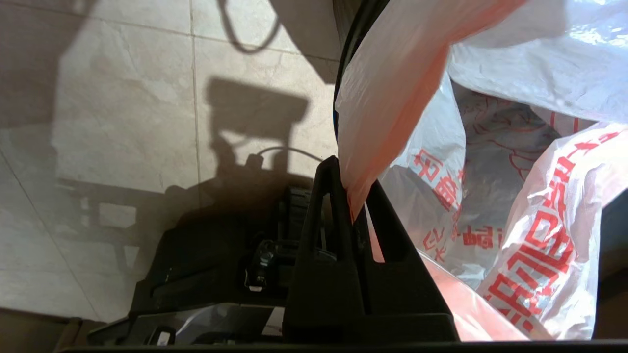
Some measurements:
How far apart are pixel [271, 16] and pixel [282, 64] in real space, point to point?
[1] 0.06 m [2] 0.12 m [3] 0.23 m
1

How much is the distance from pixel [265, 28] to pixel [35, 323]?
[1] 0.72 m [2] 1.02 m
2

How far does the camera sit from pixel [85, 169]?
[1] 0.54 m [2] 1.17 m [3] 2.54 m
1

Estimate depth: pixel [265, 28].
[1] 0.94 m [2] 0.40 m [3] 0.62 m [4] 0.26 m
2

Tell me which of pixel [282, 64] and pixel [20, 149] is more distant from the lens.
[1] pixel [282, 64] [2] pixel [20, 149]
2

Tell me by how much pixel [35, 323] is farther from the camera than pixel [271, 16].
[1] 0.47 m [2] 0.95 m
1

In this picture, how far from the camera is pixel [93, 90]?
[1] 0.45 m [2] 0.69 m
1

